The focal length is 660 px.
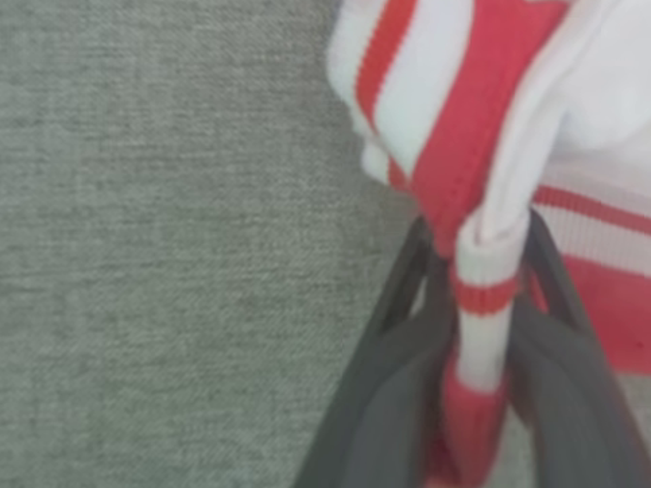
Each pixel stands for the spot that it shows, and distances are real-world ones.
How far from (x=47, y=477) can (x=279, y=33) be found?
0.092 m

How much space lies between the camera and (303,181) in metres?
0.138

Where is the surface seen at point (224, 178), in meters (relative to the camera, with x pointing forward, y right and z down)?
(0.137, -0.019, -0.013)

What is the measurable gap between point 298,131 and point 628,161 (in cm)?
6.8

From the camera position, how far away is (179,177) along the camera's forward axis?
13.7 cm

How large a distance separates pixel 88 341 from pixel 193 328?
0.018 m

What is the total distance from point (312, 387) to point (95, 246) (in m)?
0.048

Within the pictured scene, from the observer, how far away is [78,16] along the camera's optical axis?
13.7 cm

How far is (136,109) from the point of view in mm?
137

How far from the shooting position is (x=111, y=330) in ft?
0.451

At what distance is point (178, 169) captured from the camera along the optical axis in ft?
0.450

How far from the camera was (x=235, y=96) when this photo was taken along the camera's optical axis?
138mm

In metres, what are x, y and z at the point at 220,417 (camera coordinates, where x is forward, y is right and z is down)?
(0.138, -0.019, 0.032)

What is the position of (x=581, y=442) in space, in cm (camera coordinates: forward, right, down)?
(6.5, 2.5, 2.0)

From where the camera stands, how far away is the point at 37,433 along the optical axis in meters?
0.138

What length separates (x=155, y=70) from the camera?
13.7 centimetres

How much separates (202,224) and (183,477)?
4.8 centimetres
